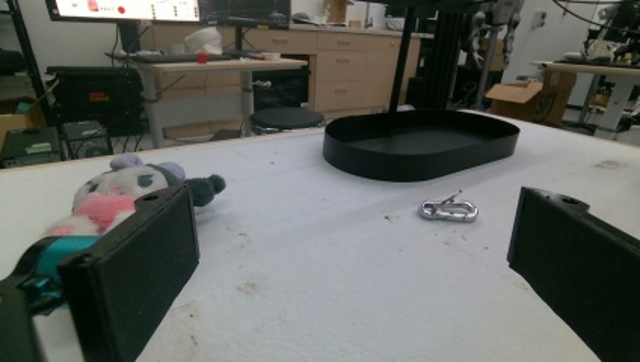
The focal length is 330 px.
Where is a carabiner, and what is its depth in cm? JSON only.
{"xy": [450, 210], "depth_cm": 27.6}
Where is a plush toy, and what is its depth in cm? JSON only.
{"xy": [124, 187], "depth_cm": 18.2}
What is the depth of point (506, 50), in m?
3.387
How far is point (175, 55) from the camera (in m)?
1.466
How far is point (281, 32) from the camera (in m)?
2.582
